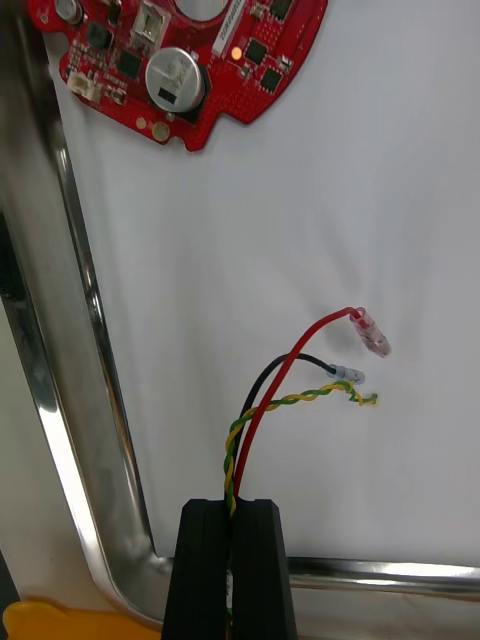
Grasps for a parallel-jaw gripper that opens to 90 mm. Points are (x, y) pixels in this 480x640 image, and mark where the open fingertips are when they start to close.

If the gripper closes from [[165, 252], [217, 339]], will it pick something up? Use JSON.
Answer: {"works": false, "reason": "misses"}

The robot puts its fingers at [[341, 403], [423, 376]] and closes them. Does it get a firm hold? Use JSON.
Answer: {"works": false, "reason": "misses"}

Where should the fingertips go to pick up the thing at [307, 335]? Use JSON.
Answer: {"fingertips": [[226, 317], [370, 357]]}

